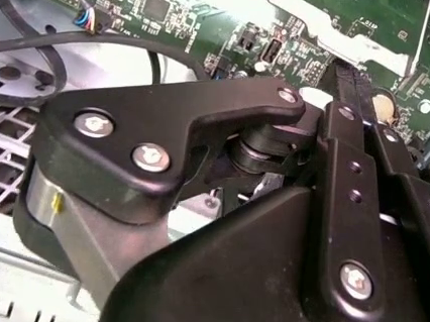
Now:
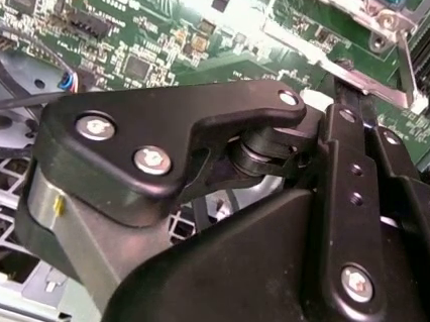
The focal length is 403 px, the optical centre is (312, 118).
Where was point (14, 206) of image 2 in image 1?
[24, 155]
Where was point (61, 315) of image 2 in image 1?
hidden
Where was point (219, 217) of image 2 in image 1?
hidden
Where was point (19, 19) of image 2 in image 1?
out of view
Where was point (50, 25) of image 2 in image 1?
out of view
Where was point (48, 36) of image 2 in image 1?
out of view
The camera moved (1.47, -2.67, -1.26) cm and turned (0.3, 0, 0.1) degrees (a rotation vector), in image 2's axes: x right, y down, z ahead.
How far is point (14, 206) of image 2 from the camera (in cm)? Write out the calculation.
Match in image 1: (24, 155)
Lens distortion: too large to triangulate
Depth ≈ 20.6 cm
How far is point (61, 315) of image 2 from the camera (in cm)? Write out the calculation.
Match in image 1: hidden, so can't triangulate
Depth ≈ 18.7 cm
